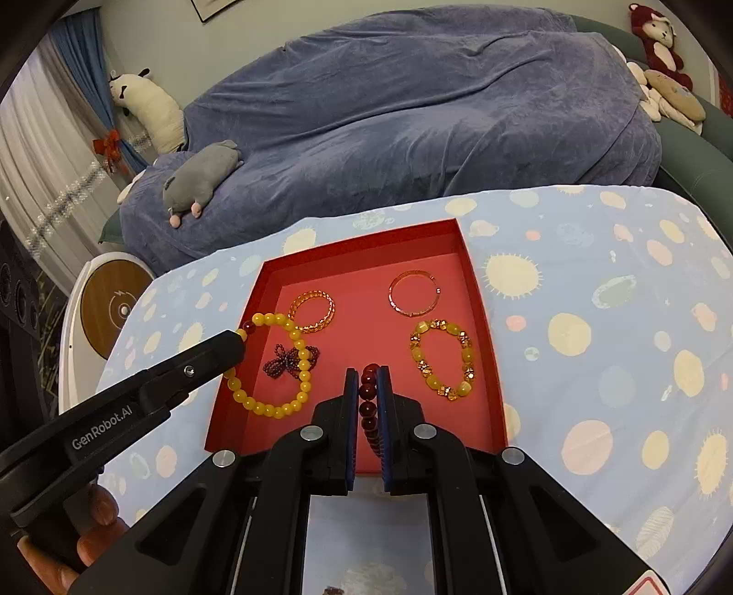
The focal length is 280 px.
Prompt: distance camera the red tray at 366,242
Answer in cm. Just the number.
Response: 31.5

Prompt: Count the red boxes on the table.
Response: One red box

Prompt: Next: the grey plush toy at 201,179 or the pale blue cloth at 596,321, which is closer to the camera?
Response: pale blue cloth

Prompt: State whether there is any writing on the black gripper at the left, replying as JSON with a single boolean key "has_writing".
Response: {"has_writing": true}

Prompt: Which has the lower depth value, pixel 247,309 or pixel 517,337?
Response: pixel 517,337

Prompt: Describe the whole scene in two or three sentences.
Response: Black gripper jaws reach over a shallow red box holding beaded bracelets and other jewelry, with a string of dark red beads held between the central jaws. The box sits on a table covered with a pale blue cloth patterned with rounded spots. Behind it is a sofa draped in a blue-grey cover, with plush toys around it and curtains on the left.

